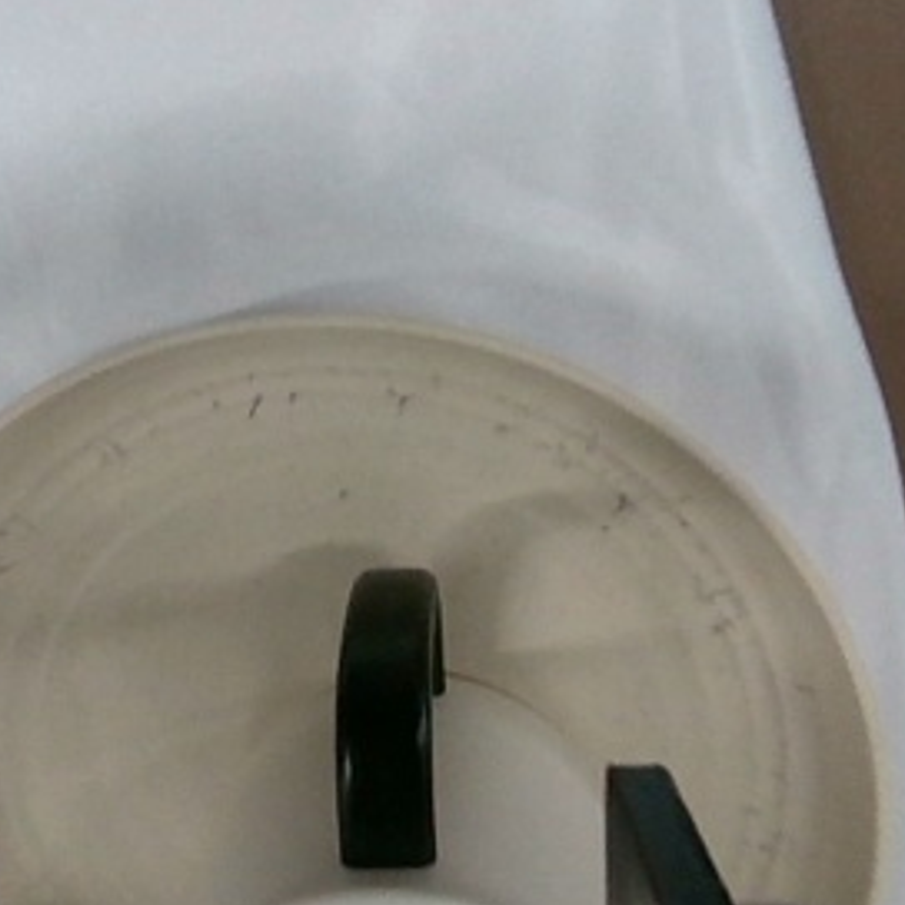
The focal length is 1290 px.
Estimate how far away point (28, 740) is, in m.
0.306
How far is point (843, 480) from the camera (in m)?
0.279
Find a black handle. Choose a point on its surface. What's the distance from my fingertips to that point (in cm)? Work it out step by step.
Where the fingertips would meet: pixel (295, 813), depth ≈ 16.4 cm
Black handle: pixel (390, 710), depth ≈ 22.2 cm
Forward = object depth − fingertip depth = 22.2 − 16.4 = 5.8 cm
Right of the fingertips ≈ 1.3 cm
Down from the fingertips ≈ 0.3 cm
Total distance = √(forward² + right² + down²) = √(5.8² + 1.3² + 0.3²) = 6.0 cm
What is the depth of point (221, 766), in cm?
30.5
